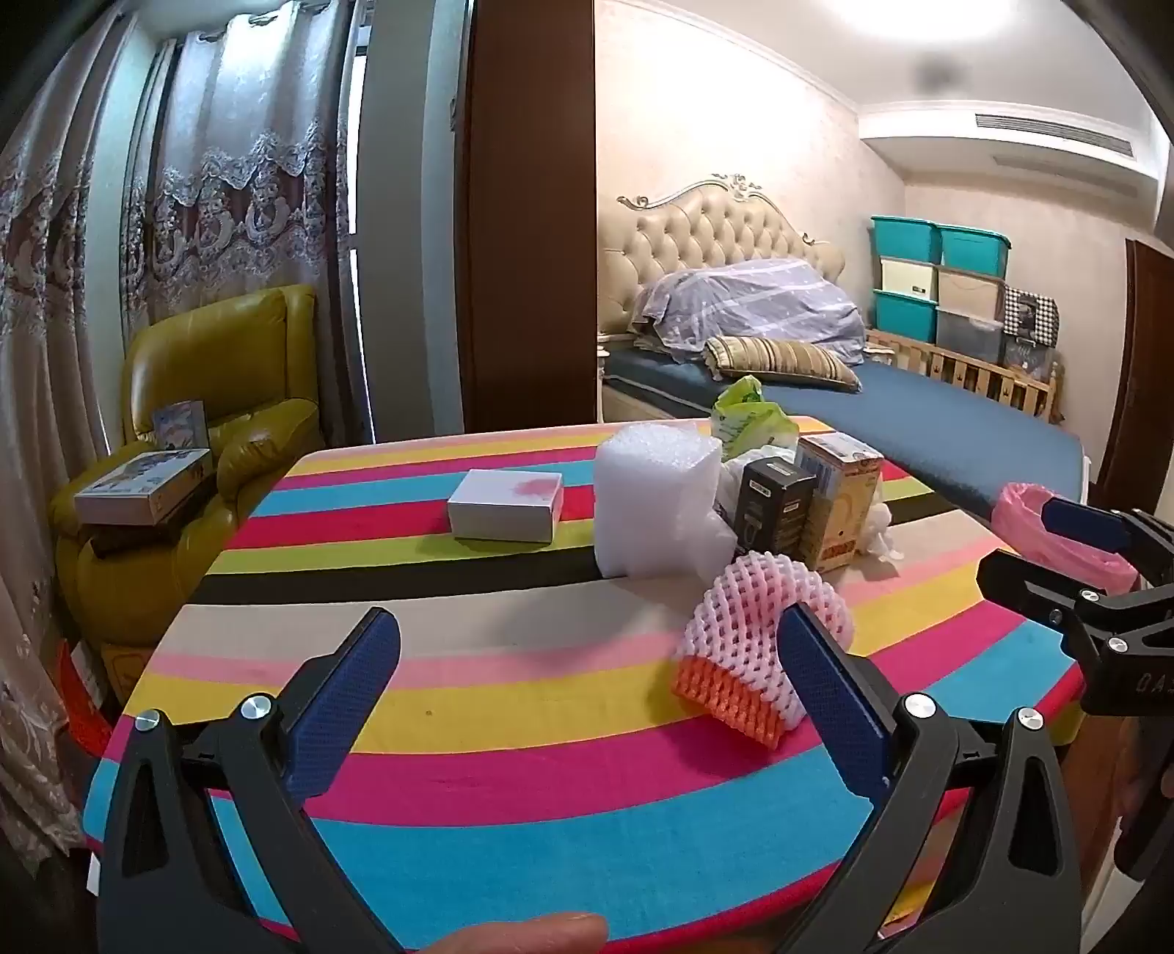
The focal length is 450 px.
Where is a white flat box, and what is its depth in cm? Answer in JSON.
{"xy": [507, 503], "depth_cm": 36.6}
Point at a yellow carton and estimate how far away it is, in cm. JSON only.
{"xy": [841, 500], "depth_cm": 29.2}
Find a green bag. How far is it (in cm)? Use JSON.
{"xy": [748, 414], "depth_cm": 40.2}
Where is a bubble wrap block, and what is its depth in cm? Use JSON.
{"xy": [652, 492], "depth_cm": 27.4}
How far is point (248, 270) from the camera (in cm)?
125.7
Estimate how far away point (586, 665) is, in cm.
25.6
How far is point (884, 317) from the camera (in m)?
2.937
